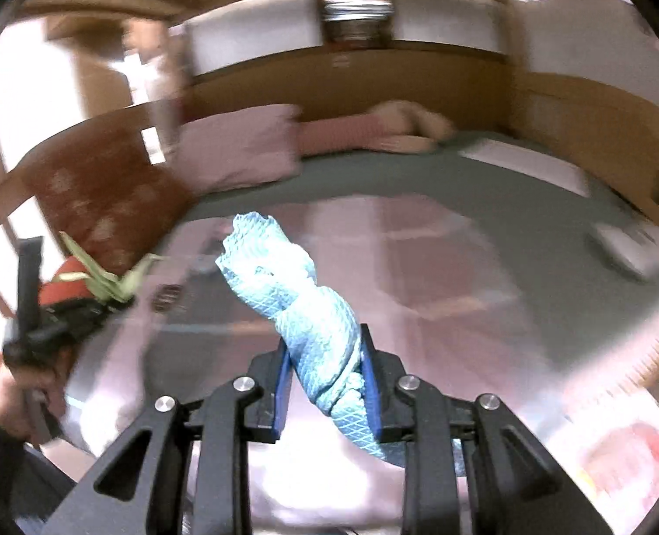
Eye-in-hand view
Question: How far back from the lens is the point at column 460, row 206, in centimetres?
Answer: The camera is separated from the point at column 460, row 206 by 59.5 cm.

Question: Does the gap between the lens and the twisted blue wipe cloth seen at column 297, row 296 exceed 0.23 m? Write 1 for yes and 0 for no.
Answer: 0

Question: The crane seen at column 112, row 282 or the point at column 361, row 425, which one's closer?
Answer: Between the point at column 361, row 425 and the crane seen at column 112, row 282, the one that comes first in depth is the point at column 361, row 425.

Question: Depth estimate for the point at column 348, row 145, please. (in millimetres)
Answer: The point at column 348, row 145 has a depth from the camera of 1027 mm.

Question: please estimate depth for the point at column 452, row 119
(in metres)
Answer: From the viewpoint of this photo, the point at column 452, row 119 is 1.240 m away.

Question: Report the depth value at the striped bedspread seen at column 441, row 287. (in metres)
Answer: Along the camera's viewing axis, the striped bedspread seen at column 441, row 287 is 0.402 m out.

